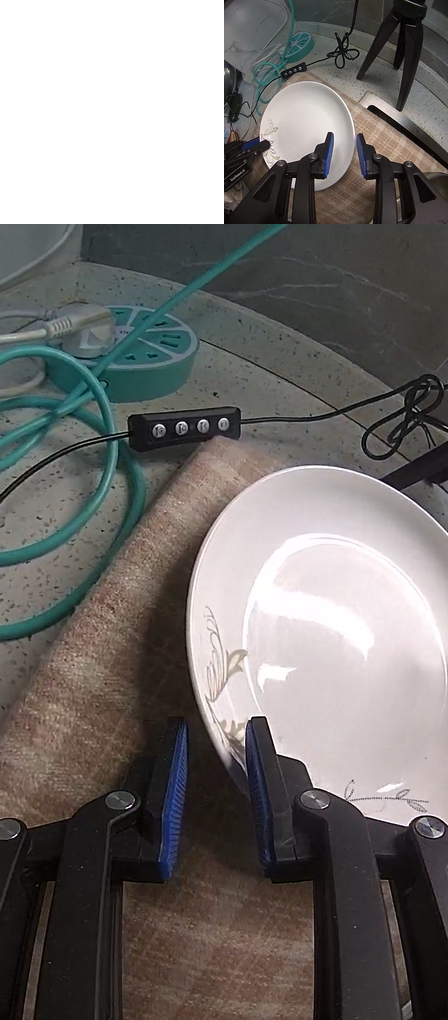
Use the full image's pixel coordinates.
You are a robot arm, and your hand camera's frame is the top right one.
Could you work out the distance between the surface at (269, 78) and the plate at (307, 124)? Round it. 22 cm
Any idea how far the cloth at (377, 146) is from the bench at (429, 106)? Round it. 16 cm
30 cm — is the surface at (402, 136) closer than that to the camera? Yes
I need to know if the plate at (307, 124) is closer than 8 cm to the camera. No
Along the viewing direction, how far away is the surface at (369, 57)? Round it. 14 cm
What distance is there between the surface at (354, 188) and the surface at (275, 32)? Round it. 52 cm
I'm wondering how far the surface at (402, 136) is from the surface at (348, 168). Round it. 10 cm
